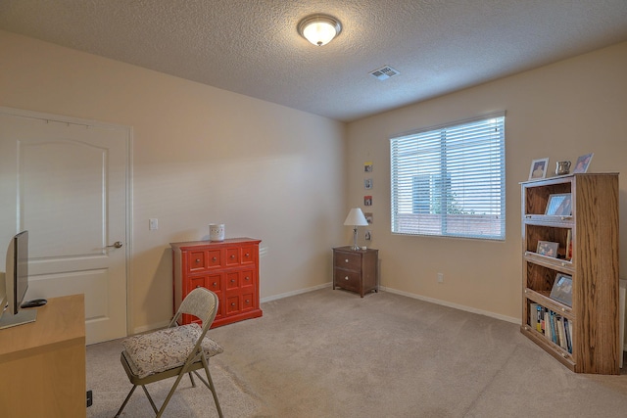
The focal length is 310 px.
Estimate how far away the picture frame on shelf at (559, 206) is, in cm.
275.2
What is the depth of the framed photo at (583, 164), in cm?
266.2
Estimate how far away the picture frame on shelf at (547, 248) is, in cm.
289.3
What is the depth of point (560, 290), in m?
2.695
